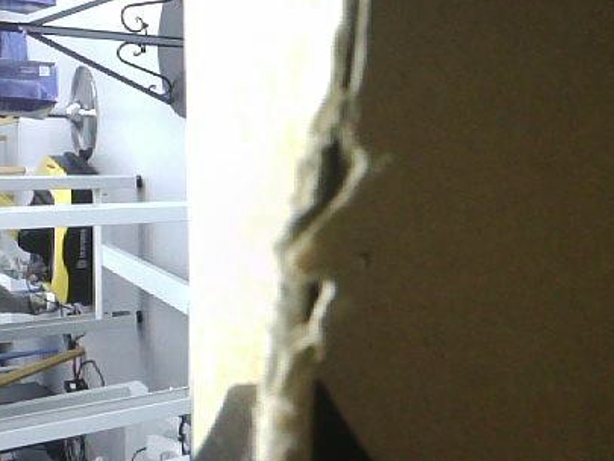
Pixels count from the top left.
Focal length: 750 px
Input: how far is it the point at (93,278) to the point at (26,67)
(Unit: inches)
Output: Best guess: 46.6in.
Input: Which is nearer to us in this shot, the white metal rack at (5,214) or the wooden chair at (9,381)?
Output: Closer: the white metal rack
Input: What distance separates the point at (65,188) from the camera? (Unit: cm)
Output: Looks like 273.9cm.
